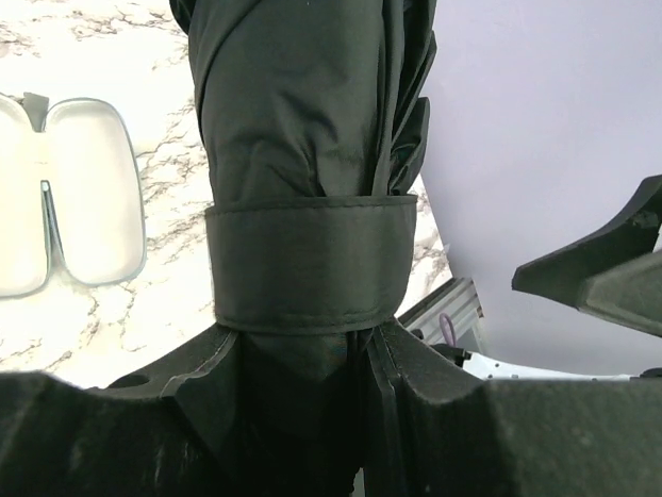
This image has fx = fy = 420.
Which object, the spot at (301,194) or the spot at (188,437), has more distance to the camera? Answer: the spot at (301,194)
Does the spot at (359,121) lie beyond 40 millimetres of the camera? Answer: yes
The spot at (406,267) vs the spot at (464,287), which is nearer the lens? Answer: the spot at (406,267)
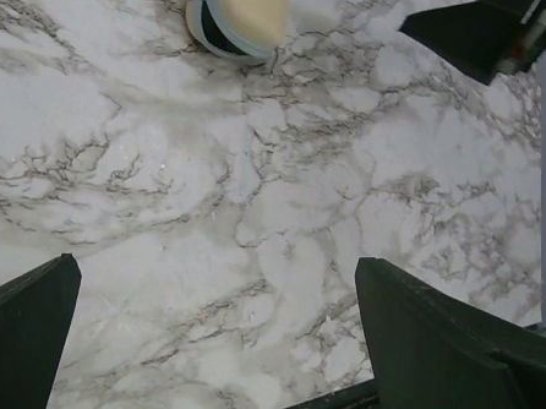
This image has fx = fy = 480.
Which object, the spot at (277,385) or the spot at (398,140), has more distance to the camera? Answer: the spot at (398,140)
Does the spot at (538,217) lie beyond 1900 millimetres of the camera? Answer: no
The spot at (415,150) vs the spot at (127,263), which is nearer the lens? Answer: the spot at (127,263)
